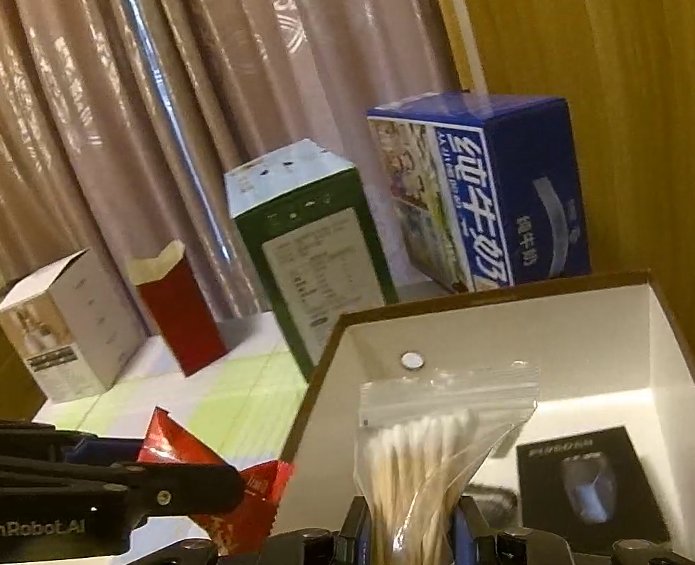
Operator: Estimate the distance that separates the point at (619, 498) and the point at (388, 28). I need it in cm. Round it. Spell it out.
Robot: one hundred thirty-three centimetres
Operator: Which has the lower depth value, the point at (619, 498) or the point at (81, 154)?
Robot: the point at (619, 498)
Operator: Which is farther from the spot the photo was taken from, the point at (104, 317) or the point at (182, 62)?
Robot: the point at (182, 62)
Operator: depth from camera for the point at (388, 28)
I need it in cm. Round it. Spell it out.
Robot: one hundred thirty-one centimetres
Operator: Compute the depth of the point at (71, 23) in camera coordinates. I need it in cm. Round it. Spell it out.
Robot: one hundred thirty-six centimetres
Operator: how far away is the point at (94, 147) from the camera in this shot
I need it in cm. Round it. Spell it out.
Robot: one hundred fifty-four centimetres
